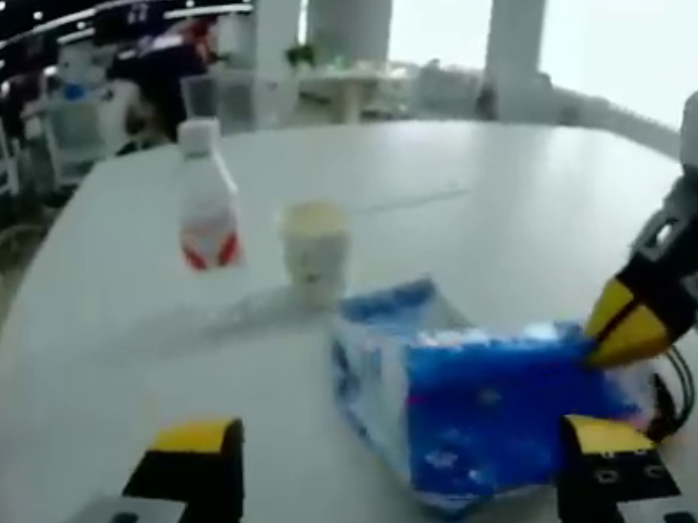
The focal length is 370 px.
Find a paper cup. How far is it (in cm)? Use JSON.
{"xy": [314, 227], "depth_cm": 31.5}
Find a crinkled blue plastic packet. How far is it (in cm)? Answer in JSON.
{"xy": [461, 405], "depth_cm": 14.9}
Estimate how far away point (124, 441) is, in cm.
18.3
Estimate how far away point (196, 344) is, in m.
0.276
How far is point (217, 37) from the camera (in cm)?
438.6
